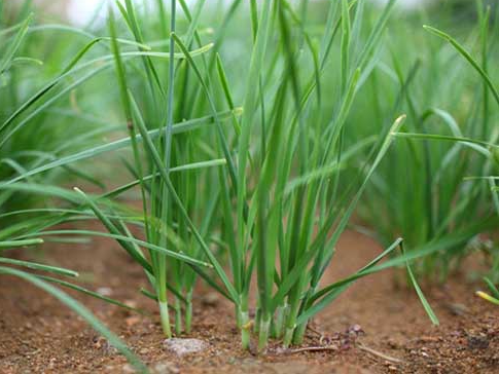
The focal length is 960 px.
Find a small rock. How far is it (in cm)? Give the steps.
Location: (184, 345)
Opposite edges: (163, 343), (208, 345)
Apparent span = √((208 − 163)² + (345 − 343)²) = 45 px
True span ≈ 2.5 cm
Depth = focal length × true span / apparent span = 960 × 2.5 / 45 = 53.3 cm
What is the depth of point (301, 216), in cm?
50.1
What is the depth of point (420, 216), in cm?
67.5
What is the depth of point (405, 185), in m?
0.690
